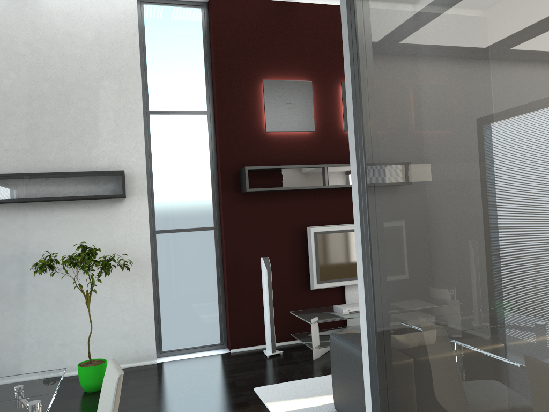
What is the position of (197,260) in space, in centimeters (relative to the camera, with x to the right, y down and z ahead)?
(-98, 69, 607)

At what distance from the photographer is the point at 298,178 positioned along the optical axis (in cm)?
596

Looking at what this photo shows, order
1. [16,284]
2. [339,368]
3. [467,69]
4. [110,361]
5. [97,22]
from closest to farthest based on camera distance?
[467,69]
[110,361]
[339,368]
[16,284]
[97,22]

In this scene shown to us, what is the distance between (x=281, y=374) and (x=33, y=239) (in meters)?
3.12

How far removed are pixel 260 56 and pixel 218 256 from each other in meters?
2.65

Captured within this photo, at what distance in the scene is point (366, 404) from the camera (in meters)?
1.79

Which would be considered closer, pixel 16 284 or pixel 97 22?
pixel 16 284

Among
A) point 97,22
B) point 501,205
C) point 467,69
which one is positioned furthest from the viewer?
point 97,22

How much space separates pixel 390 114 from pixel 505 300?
692 millimetres

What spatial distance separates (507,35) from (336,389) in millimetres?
3362

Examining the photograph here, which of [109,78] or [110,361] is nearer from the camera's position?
[110,361]

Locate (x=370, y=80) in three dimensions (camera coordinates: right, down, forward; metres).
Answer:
(0.33, -0.44, 1.65)

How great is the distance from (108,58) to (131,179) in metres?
1.46

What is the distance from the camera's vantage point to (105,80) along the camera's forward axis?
5.62m

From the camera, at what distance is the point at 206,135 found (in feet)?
20.2

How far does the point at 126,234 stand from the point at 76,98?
5.50ft

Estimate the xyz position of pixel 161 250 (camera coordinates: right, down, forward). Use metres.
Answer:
(-1.42, 0.56, 5.94)

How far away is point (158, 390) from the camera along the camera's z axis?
15.6ft

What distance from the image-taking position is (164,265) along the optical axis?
595 cm

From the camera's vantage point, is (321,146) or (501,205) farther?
(321,146)

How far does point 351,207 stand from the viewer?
649cm

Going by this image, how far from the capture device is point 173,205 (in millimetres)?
6007

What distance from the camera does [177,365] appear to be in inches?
218
